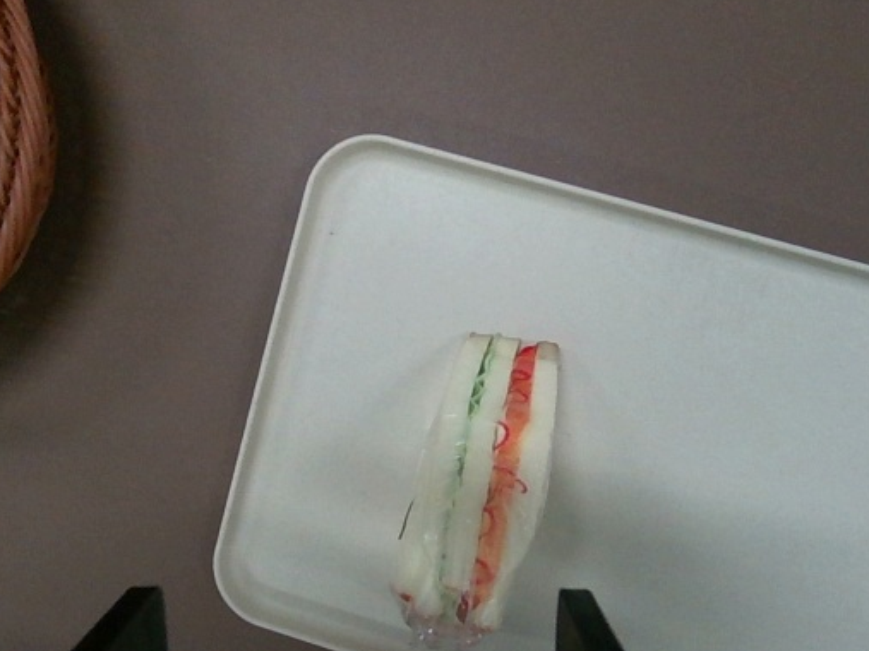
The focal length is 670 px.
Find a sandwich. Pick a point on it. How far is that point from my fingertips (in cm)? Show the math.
Where the fingertips would meet: pixel (366, 597), depth ≈ 16.3 cm
Sandwich: pixel (485, 483), depth ≈ 28.6 cm
Ahead = object depth − fingertip depth = 28.6 − 16.3 = 12.3 cm
Right of the fingertips ≈ 4.2 cm
Down from the fingertips ≈ -1.0 cm
Straight-line distance = √(ahead² + right² + down²) = √(12.3² + 4.2² + (-1.0)²) = 13.0 cm
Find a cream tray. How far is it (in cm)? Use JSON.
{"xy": [722, 393], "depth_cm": 33.0}
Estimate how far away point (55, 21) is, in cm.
34.9
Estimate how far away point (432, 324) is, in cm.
34.3
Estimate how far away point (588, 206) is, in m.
0.329
